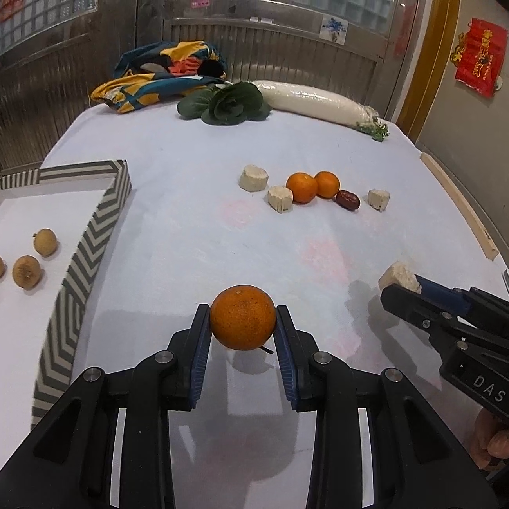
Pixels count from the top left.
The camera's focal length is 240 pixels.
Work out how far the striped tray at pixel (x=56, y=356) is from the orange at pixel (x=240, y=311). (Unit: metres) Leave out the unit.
0.114

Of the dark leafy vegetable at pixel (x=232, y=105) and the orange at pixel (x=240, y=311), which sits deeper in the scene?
dark leafy vegetable

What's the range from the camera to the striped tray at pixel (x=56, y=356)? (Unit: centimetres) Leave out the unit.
10.1

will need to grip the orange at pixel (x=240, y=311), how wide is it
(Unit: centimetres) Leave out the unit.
3.0

